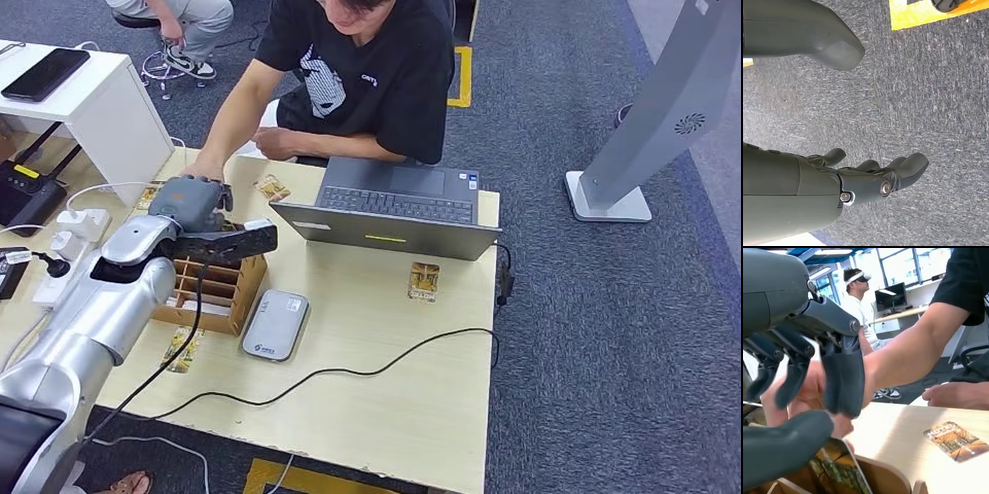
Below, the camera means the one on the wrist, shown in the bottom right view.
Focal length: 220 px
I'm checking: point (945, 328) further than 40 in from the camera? no
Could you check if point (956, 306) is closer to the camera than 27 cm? no
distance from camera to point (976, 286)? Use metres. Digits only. 0.427
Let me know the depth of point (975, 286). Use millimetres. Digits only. 426
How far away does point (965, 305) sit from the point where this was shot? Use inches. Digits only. 16.8
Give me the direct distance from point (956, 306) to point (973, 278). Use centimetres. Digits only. 5.7
